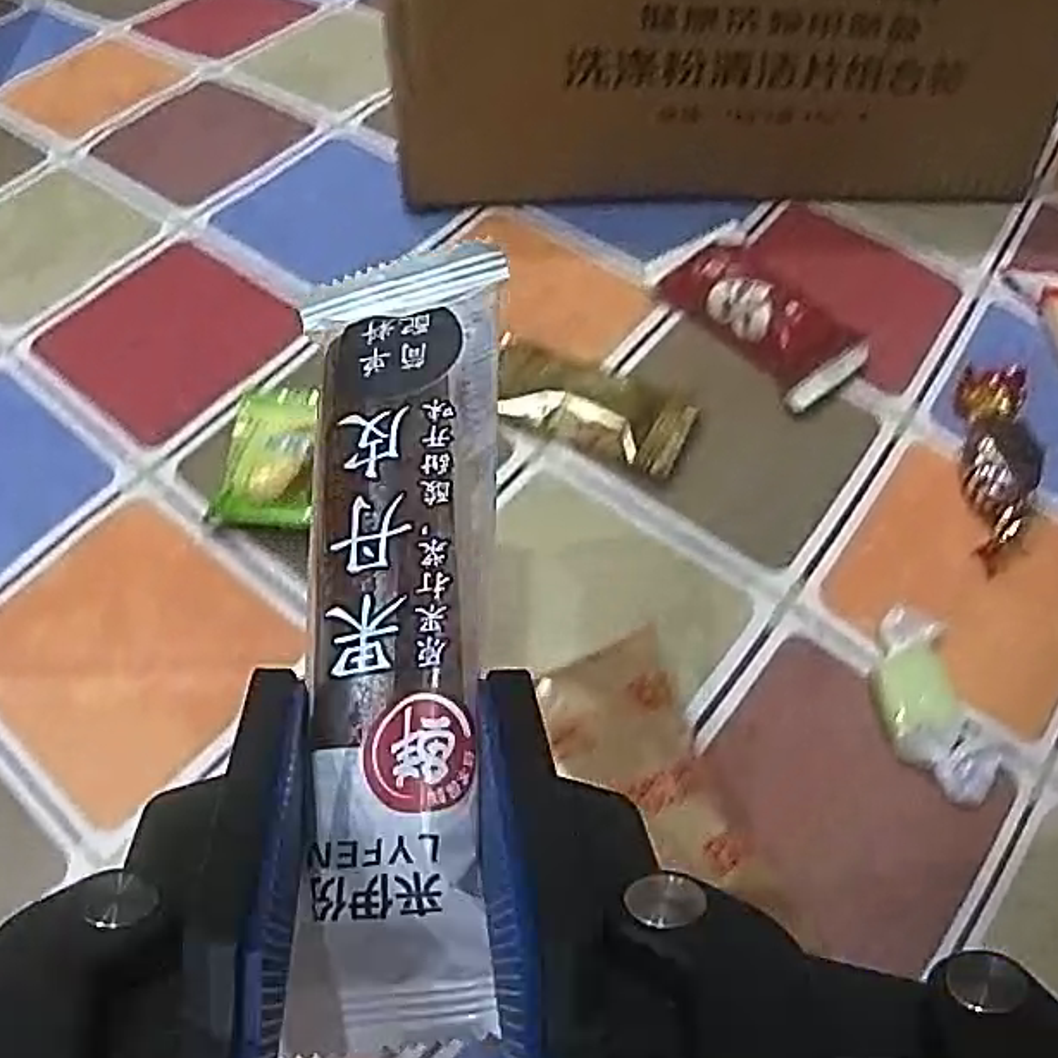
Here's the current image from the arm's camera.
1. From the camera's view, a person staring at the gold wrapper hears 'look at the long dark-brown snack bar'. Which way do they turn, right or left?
left
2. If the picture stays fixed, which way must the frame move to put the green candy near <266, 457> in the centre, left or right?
left
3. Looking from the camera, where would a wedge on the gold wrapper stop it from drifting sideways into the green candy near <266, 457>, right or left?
left
